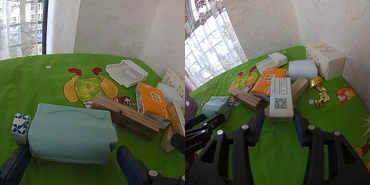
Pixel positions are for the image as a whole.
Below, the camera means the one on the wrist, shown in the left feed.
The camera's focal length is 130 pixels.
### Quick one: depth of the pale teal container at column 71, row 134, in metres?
0.098

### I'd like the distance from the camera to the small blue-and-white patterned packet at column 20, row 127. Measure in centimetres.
9.2

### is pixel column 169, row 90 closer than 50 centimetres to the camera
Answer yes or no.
Yes

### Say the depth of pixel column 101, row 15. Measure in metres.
0.258

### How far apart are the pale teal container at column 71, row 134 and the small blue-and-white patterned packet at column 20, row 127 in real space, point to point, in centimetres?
4.5

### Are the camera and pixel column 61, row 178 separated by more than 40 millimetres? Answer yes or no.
Yes

